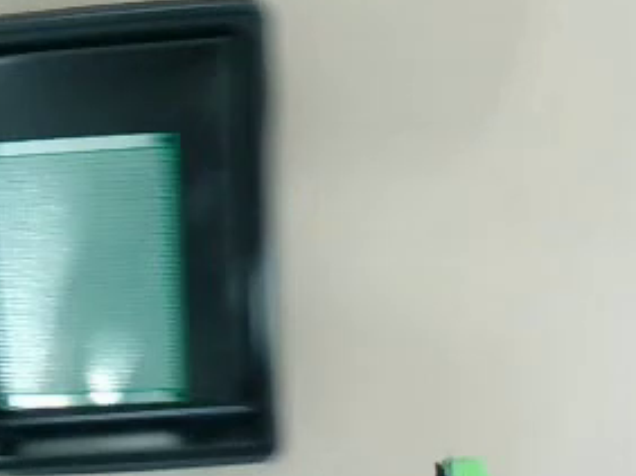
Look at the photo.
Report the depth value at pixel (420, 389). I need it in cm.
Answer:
37.1 cm.
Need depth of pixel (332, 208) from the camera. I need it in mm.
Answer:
344 mm.
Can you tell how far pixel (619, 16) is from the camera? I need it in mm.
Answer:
345 mm.
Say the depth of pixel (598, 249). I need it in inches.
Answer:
14.5 in.
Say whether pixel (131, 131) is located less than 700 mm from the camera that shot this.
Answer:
Yes.
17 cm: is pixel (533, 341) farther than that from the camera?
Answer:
Yes.
